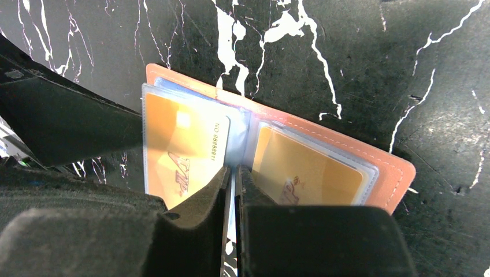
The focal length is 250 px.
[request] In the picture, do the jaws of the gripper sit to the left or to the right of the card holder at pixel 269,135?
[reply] Left.
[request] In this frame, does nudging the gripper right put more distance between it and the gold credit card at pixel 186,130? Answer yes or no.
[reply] Yes.
